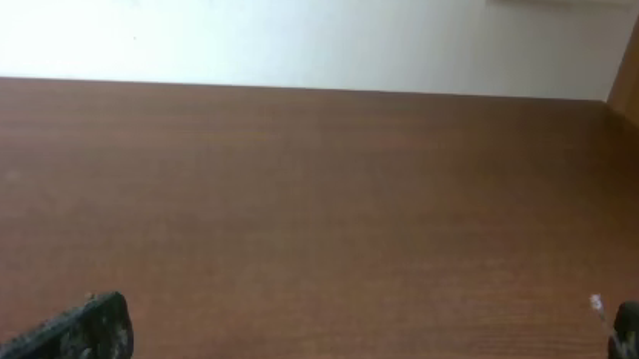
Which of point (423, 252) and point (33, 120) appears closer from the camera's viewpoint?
point (423, 252)

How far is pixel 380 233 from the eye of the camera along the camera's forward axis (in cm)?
40.4

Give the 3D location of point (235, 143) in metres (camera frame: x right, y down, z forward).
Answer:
(-0.081, -0.037, 0.504)

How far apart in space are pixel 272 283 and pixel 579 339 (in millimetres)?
212

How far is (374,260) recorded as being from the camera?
0.379 m

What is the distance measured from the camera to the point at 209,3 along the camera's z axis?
55.9cm

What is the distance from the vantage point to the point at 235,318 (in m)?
0.325

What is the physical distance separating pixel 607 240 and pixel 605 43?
1.241 ft

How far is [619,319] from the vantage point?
0.291ft

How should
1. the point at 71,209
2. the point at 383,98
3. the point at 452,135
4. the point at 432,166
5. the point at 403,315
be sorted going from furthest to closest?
1. the point at 383,98
2. the point at 452,135
3. the point at 432,166
4. the point at 71,209
5. the point at 403,315

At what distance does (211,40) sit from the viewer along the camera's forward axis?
0.583 metres

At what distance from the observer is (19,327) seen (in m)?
0.309

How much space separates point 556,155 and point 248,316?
407 mm

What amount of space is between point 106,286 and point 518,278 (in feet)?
0.945

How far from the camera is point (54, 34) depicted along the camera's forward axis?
1.828 feet

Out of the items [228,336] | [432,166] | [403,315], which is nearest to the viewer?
[228,336]

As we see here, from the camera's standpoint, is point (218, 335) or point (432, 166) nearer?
point (218, 335)

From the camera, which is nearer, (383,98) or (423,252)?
(423,252)

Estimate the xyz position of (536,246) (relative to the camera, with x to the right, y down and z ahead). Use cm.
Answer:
(18.4, 5.7, 40.8)

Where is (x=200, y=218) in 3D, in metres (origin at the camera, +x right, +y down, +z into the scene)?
(-0.091, 0.029, 0.403)

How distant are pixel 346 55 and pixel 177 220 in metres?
0.319

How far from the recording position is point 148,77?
59.8 centimetres

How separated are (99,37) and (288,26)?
0.678 feet
